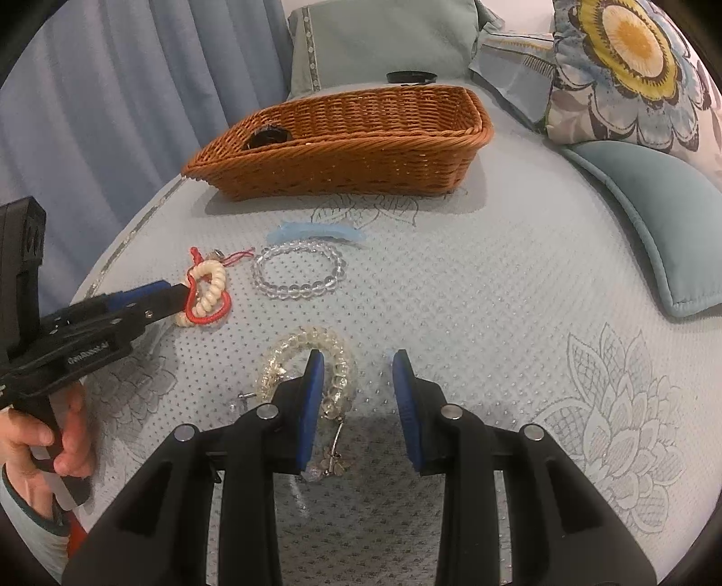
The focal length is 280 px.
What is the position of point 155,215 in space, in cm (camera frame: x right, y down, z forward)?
(-30.8, -11.8, 32.6)

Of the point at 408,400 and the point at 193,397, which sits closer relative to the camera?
the point at 408,400

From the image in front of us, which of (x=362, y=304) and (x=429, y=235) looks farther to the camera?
(x=429, y=235)

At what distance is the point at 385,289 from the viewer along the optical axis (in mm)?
158

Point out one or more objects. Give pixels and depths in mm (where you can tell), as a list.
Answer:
- blue hair clip (316, 231): 188 mm
- glittery crystal bracelet (340, 369)
- clear bead bracelet (296, 268)
- floral pillow (632, 68)
- charm (332, 464): 103 mm
- teal cushion (654, 217)

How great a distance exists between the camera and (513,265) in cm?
15.8

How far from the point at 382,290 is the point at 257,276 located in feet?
0.272

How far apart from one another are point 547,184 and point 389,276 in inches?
8.31

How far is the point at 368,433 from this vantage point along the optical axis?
4.34 inches

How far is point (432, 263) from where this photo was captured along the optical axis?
16.6 cm

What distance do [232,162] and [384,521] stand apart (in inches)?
10.01

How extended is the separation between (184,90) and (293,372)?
88.1cm

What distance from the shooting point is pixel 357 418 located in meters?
0.115

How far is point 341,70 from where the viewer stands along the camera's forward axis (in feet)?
2.787

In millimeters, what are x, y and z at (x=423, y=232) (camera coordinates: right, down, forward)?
(44, -42, 185)

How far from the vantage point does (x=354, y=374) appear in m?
0.129

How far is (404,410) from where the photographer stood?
0.090 metres

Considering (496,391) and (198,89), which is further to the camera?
(198,89)
